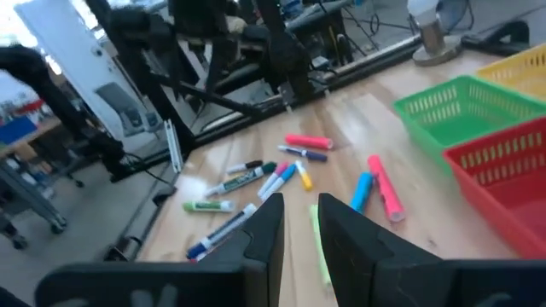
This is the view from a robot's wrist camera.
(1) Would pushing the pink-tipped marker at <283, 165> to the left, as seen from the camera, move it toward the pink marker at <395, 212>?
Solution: no
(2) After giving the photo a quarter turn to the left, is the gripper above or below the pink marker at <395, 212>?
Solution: below
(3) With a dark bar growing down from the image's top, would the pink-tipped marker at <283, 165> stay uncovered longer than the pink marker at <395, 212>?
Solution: no
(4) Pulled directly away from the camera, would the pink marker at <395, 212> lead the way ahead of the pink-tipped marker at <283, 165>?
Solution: no
